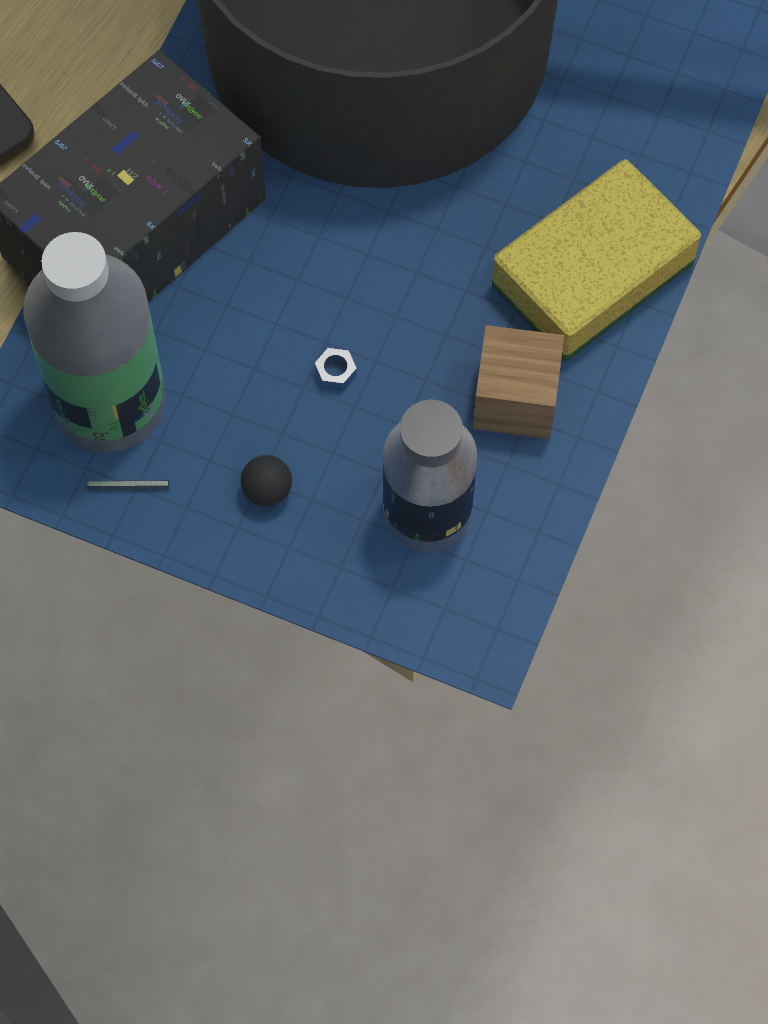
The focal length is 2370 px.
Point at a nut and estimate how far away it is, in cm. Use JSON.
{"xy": [335, 380], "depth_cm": 124.7}
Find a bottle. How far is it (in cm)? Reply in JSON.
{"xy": [95, 345], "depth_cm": 113.8}
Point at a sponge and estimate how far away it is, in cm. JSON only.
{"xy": [595, 258], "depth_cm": 124.8}
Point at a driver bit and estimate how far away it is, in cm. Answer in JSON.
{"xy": [129, 485], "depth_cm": 123.0}
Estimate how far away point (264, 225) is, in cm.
129.4
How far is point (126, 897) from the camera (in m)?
2.00
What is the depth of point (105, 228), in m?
1.22
